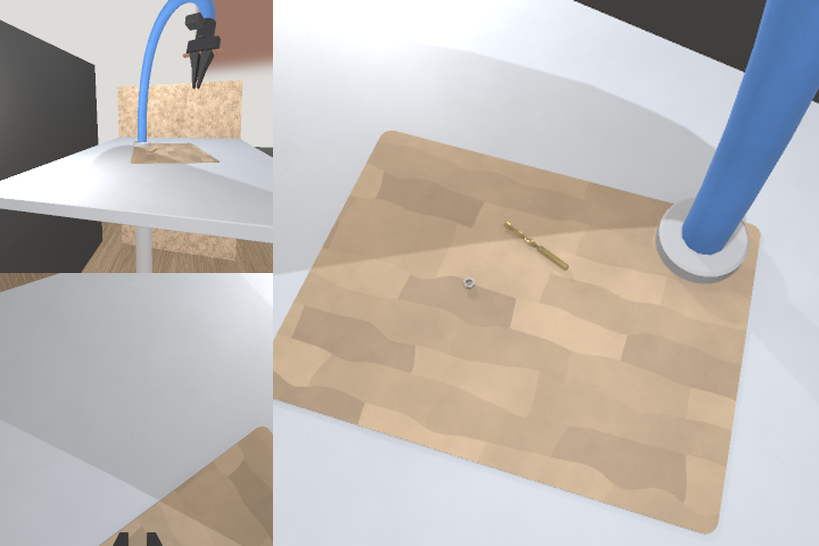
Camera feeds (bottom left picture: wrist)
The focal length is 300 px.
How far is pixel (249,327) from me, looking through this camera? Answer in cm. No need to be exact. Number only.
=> 45
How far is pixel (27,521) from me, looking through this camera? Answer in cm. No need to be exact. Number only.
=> 38
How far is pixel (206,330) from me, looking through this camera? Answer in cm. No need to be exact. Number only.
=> 44
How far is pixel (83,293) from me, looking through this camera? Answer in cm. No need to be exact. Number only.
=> 45
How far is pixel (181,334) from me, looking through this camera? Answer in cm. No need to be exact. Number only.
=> 44
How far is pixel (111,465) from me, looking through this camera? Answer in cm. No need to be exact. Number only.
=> 40
